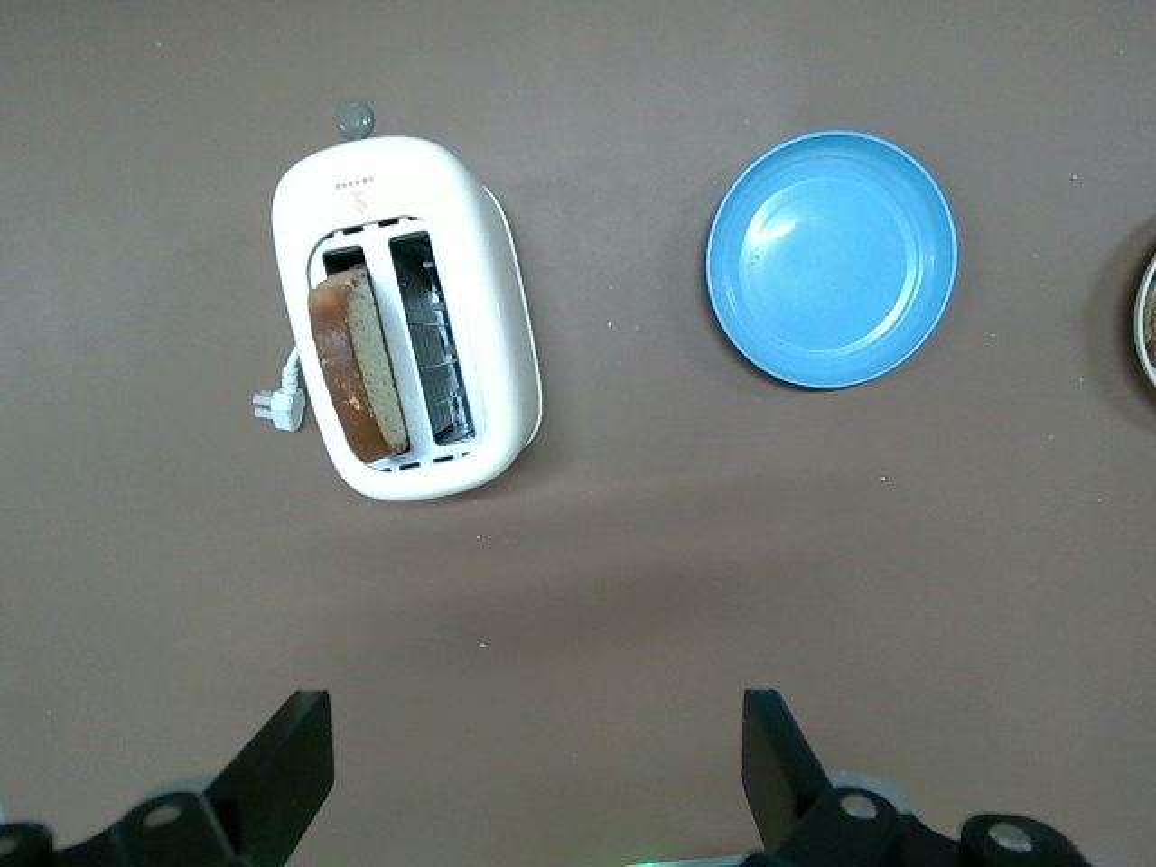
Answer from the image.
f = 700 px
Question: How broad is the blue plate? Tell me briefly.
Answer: Roughly 196mm.

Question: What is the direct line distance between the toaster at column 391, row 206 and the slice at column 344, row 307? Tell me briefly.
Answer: I get 85mm.

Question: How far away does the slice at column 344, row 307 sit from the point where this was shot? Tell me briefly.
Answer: I'd say 365mm.

